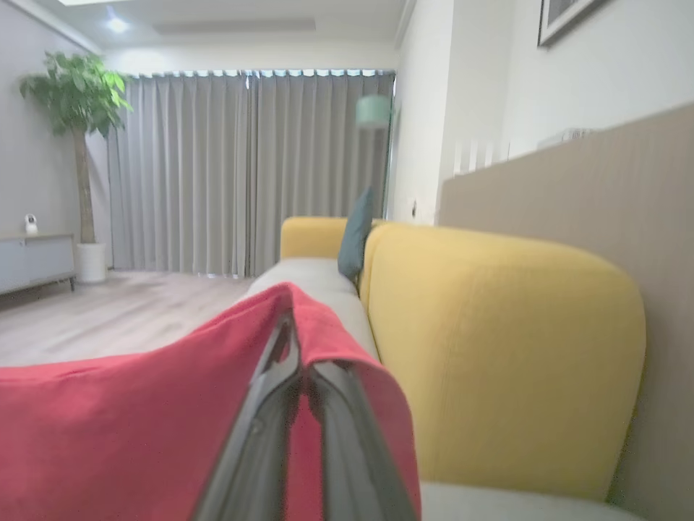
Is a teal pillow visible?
Yes
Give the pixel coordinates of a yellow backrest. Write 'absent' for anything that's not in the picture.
(504, 347)
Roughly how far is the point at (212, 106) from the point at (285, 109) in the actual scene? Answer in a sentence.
Taking depth into account, the point at (212, 106) and the point at (285, 109) are 0.76 m apart.
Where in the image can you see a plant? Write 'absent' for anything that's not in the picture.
(74, 95)
